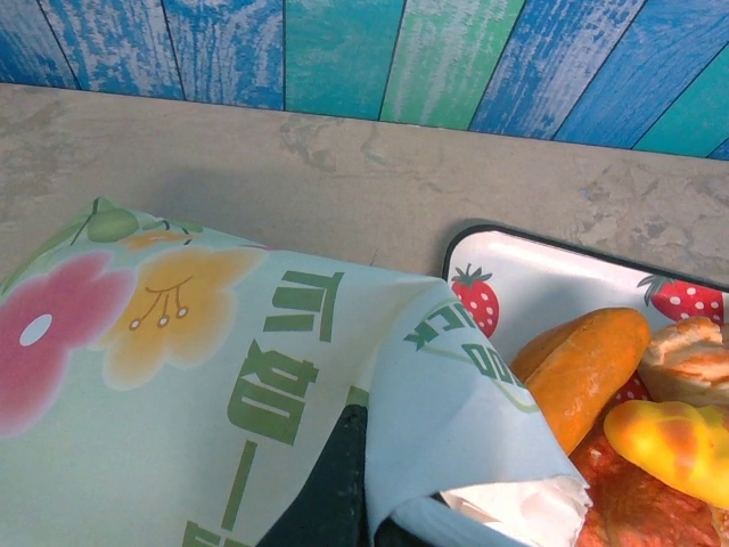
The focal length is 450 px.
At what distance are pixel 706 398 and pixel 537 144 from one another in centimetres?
26.9

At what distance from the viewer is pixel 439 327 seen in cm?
9.3

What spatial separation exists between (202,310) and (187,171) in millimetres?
269

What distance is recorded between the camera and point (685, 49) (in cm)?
38.6

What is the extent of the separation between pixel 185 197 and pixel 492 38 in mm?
292

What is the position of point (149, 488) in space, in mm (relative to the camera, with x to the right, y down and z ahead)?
(-58, 58, 119)

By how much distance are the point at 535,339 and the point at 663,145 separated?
12.87 inches

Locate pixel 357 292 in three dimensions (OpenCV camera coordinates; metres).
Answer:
(-0.003, 0.005, 0.129)

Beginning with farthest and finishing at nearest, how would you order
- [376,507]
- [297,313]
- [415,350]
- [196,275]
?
[196,275] > [297,313] > [415,350] > [376,507]

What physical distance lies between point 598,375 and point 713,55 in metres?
0.324

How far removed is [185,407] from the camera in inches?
4.99

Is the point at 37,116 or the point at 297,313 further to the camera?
the point at 37,116

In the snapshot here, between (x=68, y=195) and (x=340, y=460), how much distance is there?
37.2 centimetres

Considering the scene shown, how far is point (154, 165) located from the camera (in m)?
0.371

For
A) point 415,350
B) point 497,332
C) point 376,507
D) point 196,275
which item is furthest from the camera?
point 497,332

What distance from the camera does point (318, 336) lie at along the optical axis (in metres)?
0.127

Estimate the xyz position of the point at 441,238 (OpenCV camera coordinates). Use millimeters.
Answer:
(64, -30, 382)

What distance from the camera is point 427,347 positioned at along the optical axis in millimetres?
89

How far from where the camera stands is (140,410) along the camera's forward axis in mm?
128

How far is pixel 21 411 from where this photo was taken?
13.5cm

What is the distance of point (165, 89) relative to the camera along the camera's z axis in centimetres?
41.6

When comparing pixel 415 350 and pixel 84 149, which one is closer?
pixel 415 350

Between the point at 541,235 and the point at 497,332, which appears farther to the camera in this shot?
the point at 541,235
